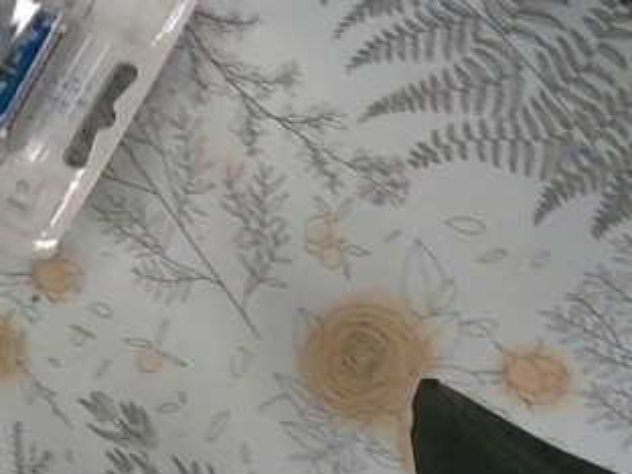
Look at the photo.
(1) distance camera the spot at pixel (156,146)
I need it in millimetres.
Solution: 288
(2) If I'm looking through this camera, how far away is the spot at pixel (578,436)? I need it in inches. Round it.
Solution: 11
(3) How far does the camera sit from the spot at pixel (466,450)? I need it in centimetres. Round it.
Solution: 12
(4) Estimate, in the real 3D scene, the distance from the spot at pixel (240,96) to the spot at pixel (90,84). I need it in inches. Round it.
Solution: 2
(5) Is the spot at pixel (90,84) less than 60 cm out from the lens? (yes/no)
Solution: yes
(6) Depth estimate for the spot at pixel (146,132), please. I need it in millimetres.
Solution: 288
